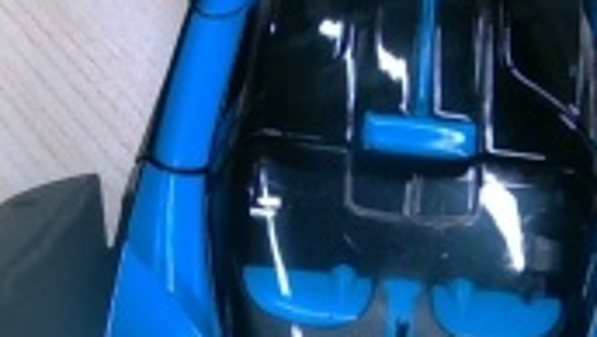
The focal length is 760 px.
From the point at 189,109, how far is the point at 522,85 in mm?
39

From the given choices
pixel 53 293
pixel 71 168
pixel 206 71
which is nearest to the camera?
pixel 53 293

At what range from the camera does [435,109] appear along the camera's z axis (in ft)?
0.26

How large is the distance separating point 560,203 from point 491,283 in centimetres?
1.1

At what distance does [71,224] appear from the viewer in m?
0.08

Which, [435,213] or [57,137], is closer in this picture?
[435,213]

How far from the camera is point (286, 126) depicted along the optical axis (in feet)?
0.27

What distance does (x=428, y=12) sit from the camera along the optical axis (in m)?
0.08

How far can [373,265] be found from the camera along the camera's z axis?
0.08m

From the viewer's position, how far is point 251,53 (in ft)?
0.29

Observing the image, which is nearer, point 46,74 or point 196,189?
point 196,189

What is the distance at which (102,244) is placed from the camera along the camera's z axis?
8.6 cm

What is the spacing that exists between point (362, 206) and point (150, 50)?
6.2cm

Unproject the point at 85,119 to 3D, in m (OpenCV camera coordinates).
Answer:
(-0.033, -0.008, 0.120)

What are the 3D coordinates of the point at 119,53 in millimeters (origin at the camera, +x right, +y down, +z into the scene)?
(-29, -19, 127)

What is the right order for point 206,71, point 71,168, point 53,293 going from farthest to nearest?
point 71,168
point 206,71
point 53,293

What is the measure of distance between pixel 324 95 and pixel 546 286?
1.22 inches

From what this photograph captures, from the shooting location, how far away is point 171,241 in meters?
0.08

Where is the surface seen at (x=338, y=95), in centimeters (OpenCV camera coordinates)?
(0.4, -0.8, 8.2)

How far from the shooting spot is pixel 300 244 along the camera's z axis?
0.263 feet

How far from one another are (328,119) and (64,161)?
0.174 ft

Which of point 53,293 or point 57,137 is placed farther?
point 57,137
